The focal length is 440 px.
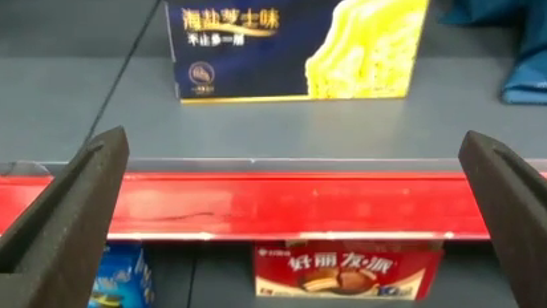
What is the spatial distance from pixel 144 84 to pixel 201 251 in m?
0.441

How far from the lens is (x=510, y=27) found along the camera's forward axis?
421 millimetres

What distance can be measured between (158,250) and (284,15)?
525 millimetres

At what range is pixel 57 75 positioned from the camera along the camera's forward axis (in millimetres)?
337

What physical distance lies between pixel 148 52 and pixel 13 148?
14.1 centimetres

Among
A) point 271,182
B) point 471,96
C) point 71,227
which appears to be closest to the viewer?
point 71,227

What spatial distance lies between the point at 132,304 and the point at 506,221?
1.930 feet

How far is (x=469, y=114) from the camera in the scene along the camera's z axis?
0.999ft

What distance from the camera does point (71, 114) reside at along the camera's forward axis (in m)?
0.294

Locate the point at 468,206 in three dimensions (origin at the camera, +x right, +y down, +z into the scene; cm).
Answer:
(11.7, 3.2, 26.5)

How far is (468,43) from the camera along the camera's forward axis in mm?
394

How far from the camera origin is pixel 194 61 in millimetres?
297

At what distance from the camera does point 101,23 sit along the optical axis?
0.414 metres

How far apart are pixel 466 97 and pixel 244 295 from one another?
46.8cm

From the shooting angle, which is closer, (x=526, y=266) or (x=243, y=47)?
(x=526, y=266)

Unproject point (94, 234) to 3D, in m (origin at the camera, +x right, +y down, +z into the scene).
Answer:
(-0.041, 0.018, 0.099)

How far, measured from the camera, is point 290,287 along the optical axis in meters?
0.661

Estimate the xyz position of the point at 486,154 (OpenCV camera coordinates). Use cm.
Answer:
(5.5, 0.0, 11.4)

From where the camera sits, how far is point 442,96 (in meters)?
0.323

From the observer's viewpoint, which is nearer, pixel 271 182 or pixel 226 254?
pixel 271 182

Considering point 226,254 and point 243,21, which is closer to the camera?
point 243,21

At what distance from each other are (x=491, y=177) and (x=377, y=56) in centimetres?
21.6

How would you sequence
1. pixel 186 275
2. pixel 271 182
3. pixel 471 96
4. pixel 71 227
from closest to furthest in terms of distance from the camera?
pixel 71 227 < pixel 271 182 < pixel 471 96 < pixel 186 275
